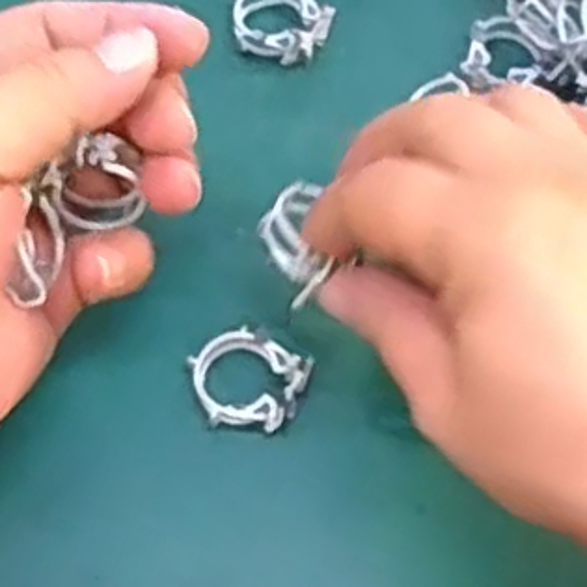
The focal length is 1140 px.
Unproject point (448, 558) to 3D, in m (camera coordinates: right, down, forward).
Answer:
(0.040, 0.068, 0.302)

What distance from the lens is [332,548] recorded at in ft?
0.998

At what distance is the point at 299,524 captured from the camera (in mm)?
306

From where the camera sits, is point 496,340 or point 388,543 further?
point 388,543

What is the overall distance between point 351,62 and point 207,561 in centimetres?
16.1

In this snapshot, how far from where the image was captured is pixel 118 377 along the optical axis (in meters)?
0.313

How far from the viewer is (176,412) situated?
312mm

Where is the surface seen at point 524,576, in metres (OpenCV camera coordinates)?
(0.059, 0.072, 0.299)

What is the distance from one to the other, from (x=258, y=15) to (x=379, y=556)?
0.170 metres

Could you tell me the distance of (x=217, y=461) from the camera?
1.018ft

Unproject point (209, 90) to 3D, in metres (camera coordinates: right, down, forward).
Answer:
(-0.026, -0.062, 0.345)

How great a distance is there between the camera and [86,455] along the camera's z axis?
1.002ft

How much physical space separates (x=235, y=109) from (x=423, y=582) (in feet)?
0.482

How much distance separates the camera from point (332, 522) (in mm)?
306

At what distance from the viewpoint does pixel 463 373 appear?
24.3 centimetres

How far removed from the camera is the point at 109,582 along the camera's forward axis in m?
0.299

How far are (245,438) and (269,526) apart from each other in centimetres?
2.4

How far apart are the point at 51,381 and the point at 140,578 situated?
57mm

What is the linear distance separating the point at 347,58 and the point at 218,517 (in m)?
0.150
